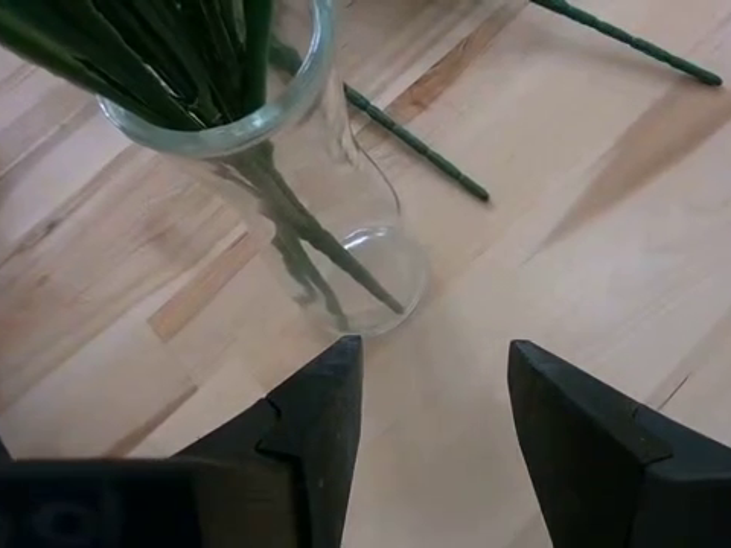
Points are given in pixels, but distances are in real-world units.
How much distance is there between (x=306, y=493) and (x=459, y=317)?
153 mm

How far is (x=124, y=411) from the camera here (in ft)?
0.744

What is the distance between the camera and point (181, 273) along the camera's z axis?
9.54 inches

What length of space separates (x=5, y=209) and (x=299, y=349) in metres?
0.186

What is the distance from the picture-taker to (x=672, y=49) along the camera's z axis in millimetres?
228

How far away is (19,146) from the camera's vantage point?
0.940 ft

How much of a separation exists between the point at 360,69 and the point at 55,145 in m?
0.173

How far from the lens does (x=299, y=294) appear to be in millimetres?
227

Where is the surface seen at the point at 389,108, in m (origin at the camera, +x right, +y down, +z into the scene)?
(0.012, -0.083, 0.248)

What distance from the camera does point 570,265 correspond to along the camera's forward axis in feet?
0.680

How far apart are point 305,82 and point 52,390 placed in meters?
0.220

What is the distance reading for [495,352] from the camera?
0.203m

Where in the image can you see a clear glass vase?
[296, 183]

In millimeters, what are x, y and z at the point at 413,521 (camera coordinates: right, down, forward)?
(19, 96, 189)

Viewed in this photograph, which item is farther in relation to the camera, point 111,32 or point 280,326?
point 280,326

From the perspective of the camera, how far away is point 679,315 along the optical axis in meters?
0.192
